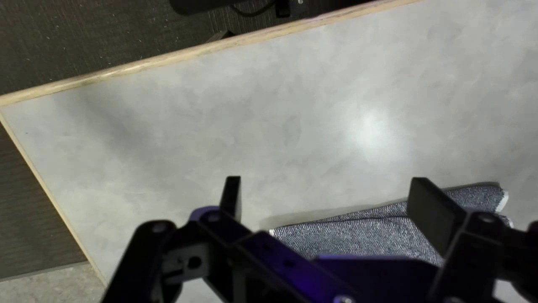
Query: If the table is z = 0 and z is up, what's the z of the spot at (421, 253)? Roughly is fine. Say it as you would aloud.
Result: five centimetres
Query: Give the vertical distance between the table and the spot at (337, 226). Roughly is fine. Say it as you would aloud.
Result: three centimetres
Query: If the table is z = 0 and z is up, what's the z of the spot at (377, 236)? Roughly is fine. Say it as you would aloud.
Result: four centimetres
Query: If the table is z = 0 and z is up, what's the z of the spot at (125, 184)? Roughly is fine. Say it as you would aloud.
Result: zero centimetres
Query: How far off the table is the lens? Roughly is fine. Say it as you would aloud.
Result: forty-four centimetres
